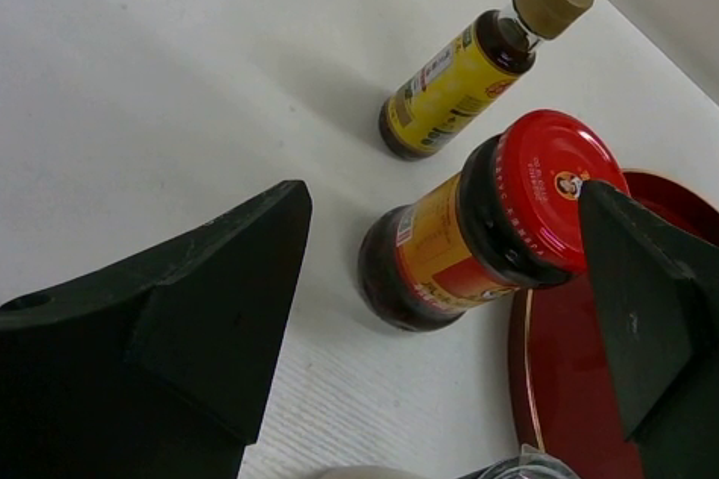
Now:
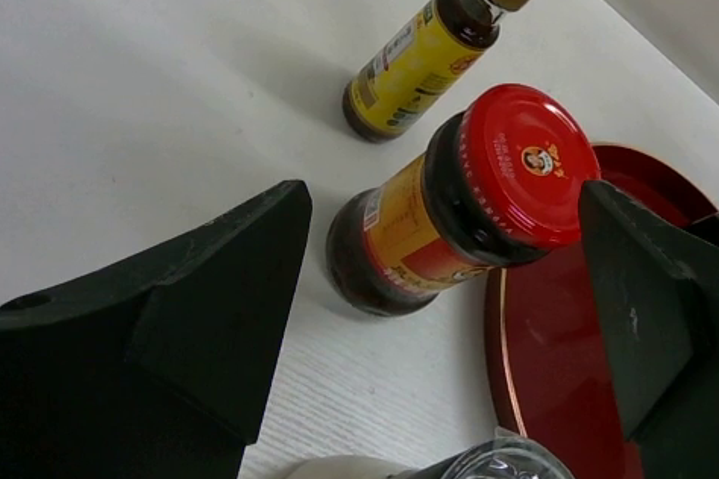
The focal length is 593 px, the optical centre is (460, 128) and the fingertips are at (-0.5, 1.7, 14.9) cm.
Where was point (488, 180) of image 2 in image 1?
[521, 202]
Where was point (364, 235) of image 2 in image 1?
[397, 251]
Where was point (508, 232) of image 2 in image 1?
[539, 254]
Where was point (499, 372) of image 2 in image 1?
[522, 391]
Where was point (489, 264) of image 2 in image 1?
[518, 284]
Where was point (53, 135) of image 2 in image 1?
[107, 140]
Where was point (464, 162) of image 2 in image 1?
[499, 184]
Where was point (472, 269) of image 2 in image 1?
[501, 288]
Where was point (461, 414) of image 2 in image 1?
[482, 431]
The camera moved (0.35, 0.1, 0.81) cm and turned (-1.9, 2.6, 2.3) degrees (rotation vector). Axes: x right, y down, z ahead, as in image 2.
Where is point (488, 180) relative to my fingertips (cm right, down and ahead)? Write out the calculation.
Match in image 1: (521, 202)
Lens distortion: small
Without the rotation = (521, 202) rotated by (1.9, -2.6, -2.3) degrees = (496, 180)
Disparity in x = 496 - 488 = 8 px, too small to triangulate
Depth ≈ 20.4 cm
Right of the camera = (x - centre x) · depth / focal length = (488 - 460) · 20.4 / 593 = 1.0 cm
Down from the camera = (y - centre y) · depth / focal length = (180 - 128) · 20.4 / 593 = 1.8 cm
Offset = (right, down, depth) - fingertips = (1.0, 1.8, 20.4) - (-0.5, 1.7, 14.9) = (1.5, 0.1, 5.5) cm
Would the fingertips close on that exact spot? no
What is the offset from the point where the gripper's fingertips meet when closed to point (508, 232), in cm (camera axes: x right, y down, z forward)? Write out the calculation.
Match in image 1: (539, 254)
Lens distortion: small
Without the rotation = (539, 254) rotated by (1.9, -2.6, -2.3) degrees = (516, 230)
Disparity in x = 516 - 508 = 8 px, too small to triangulate
Depth ≈ 20.7 cm
Right of the camera = (x - centre x) · depth / focal length = (508 - 460) · 20.7 / 593 = 1.7 cm
Down from the camera = (y - centre y) · depth / focal length = (232 - 128) · 20.7 / 593 = 3.6 cm
Offset = (right, down, depth) - fingertips = (1.7, 3.6, 20.7) - (-0.5, 1.7, 14.9) = (2.2, 1.9, 5.8) cm
Would the fingertips close on that exact spot? no
